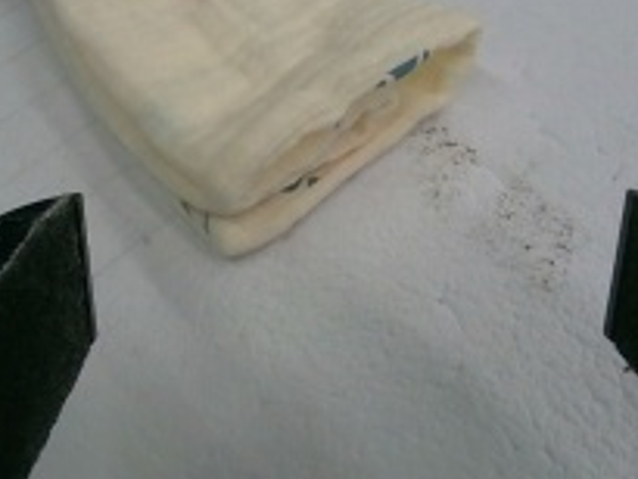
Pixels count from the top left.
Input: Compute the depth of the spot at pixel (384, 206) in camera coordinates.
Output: 6.4 in
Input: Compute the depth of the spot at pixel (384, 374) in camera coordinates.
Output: 5.5 in
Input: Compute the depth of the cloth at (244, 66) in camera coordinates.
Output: 6.4 in
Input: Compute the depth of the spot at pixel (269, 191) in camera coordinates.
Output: 5.9 in
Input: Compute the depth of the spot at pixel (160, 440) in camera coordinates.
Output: 5.3 in
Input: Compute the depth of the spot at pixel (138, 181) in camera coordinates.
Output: 6.6 in
